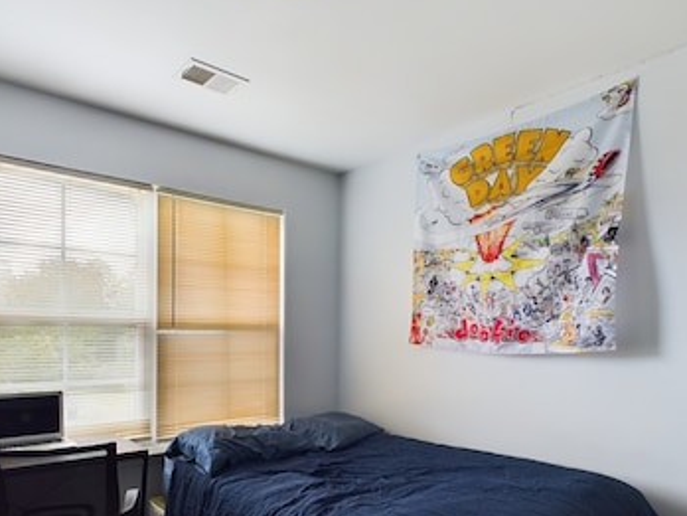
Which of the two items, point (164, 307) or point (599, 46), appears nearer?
point (599, 46)

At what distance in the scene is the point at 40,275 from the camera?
2.55 meters

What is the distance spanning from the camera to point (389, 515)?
1.82 meters

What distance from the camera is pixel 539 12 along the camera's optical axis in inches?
86.2

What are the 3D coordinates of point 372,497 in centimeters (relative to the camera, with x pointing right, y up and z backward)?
(10, -99, -204)

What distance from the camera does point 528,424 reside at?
2.82 metres

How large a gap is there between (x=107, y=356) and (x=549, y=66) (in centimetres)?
275

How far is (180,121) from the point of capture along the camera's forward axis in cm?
305

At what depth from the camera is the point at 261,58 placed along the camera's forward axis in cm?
242

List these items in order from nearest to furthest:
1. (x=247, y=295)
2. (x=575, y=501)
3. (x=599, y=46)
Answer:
(x=575, y=501) < (x=599, y=46) < (x=247, y=295)

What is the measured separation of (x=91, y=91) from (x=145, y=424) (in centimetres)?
188

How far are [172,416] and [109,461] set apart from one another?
1.14 meters

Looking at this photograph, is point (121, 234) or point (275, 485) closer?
point (275, 485)

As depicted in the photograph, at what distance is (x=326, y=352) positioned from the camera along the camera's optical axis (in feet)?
12.7

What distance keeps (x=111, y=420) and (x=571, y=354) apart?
2513 millimetres

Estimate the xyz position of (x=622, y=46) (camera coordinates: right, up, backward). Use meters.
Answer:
(1.21, 0.92, -2.47)

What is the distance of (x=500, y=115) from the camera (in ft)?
10.1

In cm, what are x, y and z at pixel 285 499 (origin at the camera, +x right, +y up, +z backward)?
(-25, -100, -202)

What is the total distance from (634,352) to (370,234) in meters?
1.85

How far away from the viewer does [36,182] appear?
2.59 metres

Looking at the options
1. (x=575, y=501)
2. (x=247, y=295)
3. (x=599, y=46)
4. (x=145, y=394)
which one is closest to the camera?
(x=575, y=501)

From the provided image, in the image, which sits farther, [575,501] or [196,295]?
[196,295]

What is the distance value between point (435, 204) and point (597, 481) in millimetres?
1748
